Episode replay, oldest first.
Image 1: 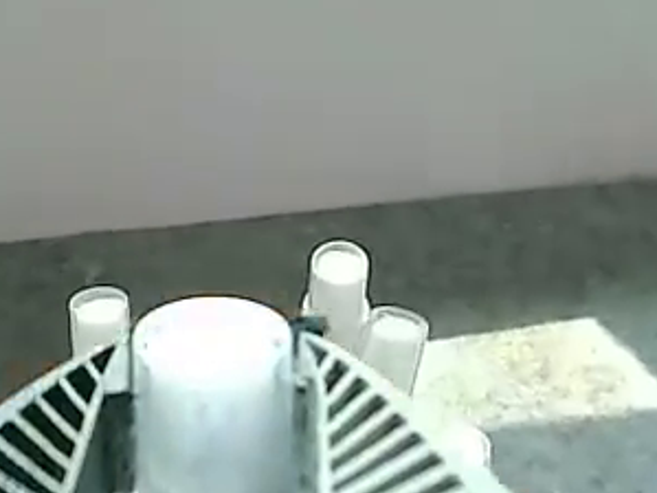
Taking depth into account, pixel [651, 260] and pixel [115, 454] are 0.516 meters apart.
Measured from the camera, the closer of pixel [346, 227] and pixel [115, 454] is pixel [115, 454].
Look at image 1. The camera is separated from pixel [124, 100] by 0.482 meters.
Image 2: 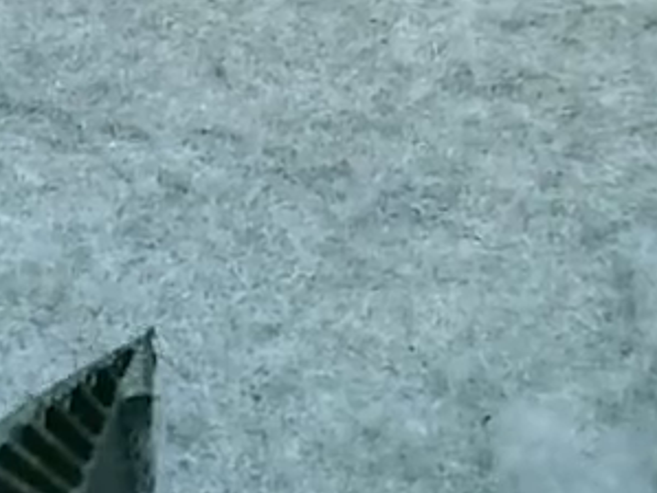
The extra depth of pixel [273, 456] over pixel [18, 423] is 0.081 meters.
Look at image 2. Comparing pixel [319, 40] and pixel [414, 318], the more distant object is pixel [319, 40].
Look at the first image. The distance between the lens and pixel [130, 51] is 0.467 meters.
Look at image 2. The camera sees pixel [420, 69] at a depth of 0.235 meters.
